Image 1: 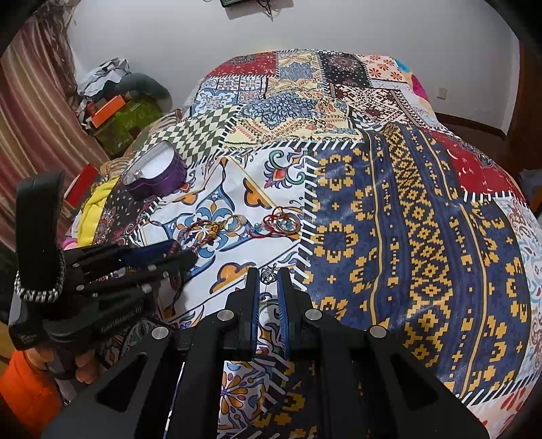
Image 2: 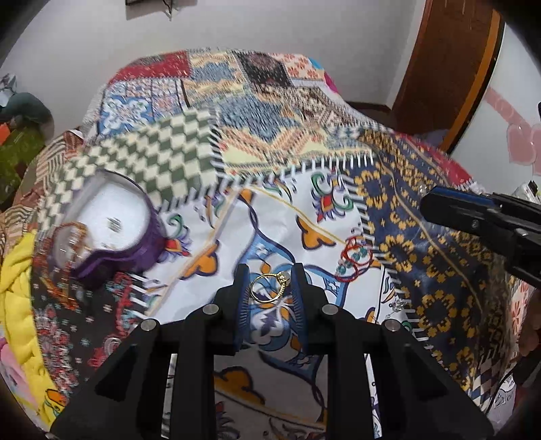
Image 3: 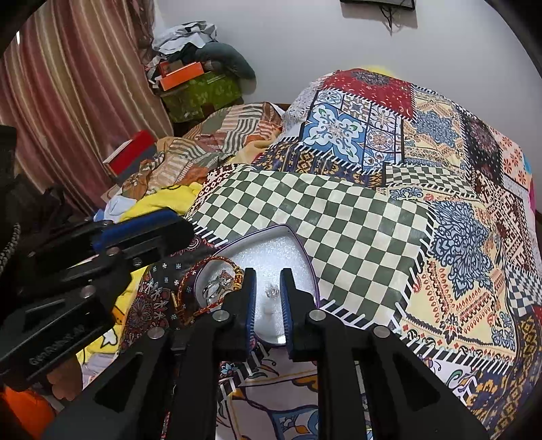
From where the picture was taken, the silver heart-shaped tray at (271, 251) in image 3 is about 18 cm away.
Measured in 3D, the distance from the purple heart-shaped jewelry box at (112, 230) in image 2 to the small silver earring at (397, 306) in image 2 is 23 cm.
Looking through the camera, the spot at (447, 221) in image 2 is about 9 cm away.
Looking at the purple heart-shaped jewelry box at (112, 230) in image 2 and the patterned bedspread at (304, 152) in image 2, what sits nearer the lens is the purple heart-shaped jewelry box.
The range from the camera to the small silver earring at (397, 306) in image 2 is 14 cm.
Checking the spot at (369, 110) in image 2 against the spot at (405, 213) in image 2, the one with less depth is the spot at (405, 213) in image 2.
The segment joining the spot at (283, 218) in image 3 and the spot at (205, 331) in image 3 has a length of 16 cm.
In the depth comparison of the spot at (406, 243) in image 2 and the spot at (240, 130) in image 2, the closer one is the spot at (406, 243) in image 2.
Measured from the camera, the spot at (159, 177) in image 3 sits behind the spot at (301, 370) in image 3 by 51 cm.
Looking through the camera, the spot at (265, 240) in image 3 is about 19 cm away.
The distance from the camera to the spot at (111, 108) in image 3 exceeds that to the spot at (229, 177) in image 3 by 79 cm.
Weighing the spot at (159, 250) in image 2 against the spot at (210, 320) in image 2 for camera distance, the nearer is the spot at (210, 320) in image 2.
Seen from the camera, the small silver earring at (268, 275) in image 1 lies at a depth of 16 cm.
